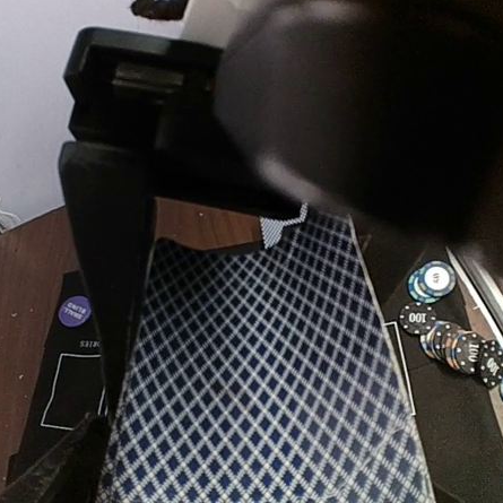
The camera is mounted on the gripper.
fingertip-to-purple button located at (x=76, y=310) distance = 16.4 inches
